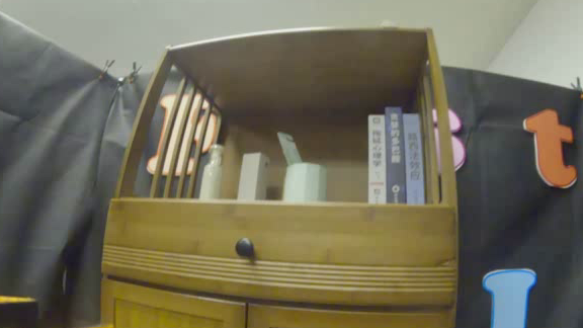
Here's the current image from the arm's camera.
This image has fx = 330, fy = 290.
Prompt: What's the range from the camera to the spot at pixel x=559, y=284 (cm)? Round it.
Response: 63cm

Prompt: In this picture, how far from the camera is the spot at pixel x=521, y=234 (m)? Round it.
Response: 0.75m

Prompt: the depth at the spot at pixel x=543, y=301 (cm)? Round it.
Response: 63cm

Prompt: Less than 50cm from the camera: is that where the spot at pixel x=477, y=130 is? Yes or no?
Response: No

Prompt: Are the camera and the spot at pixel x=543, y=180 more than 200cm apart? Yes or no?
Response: No

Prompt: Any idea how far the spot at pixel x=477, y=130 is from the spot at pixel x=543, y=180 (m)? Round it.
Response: 0.29m

